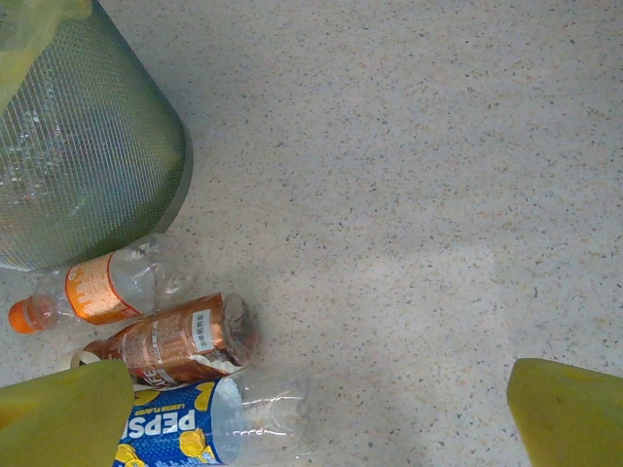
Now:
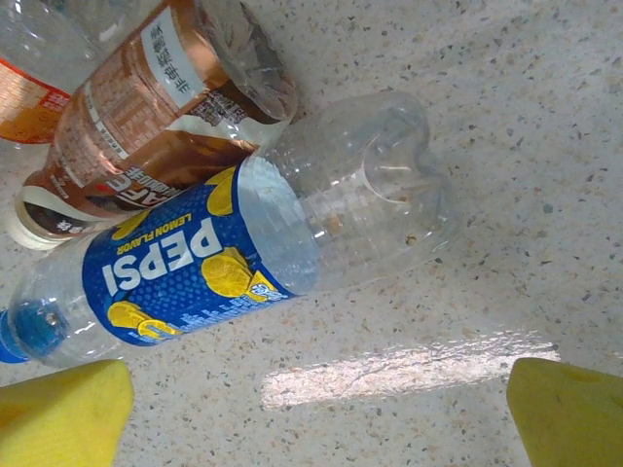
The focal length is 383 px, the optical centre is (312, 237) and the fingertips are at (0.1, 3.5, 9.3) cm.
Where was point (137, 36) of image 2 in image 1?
[190, 314]
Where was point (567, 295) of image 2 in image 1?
out of view
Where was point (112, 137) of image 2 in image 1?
[158, 352]
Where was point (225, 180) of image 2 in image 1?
[207, 390]
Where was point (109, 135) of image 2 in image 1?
[157, 351]
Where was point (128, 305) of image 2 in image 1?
[129, 447]
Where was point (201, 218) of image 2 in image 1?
[189, 408]
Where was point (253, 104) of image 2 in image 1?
[232, 358]
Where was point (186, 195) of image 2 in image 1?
[183, 390]
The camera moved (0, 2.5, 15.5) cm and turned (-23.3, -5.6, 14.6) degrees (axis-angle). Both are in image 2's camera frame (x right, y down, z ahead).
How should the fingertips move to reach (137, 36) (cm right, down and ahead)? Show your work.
In image 1: (190, 314)
Lens distortion: small
Without the rotation = (190, 314) rotated by (23.3, 5.6, -14.6) degrees = (234, 181)
Disparity in y = 181 − 36 = 145 px
Pixels from centre = 181 − 237 = -56 px
Depth = (focal length × move down − pixels from centre × move ahead) / disparity = (383 × 2.5 − (-56) × 15.5) / 145 = (957.5 − (-868)) / 145 = 1825.5 / 145 = 12.6 cm
Right of the camera ≈ -5.9 cm
Down from the camera ≈ -6.7 cm
From the fingertips = (right, down, depth) − fingertips = (-5.9, -6.7, 12.6) − (0.1, 3.5, 9.3) = (-6.0, -10.2, 3.3) cm
If I closed now, would that point be between the fingertips? no
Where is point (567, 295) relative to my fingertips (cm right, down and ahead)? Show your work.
In image 1: out of view, so can't triangulate
Estimated depth ≈ 15.1 cm
Right of the camera = (x − centre x) × depth / focal length = (567 − 312) × 15.1 / 383 = 10.1 cm
Down from the camera = (y − centre y) × depth / focal length = (295 − 237) × 15.1 / 383 = 2.3 cm
From the fingertips = (right, down, depth) − fingertips = (10.1, 2.3, 15.1) − (0.1, 3.5, 9.3) = (10.0, -1.2, 5.8) cm
If I closed now, would that point be between the fingertips? no
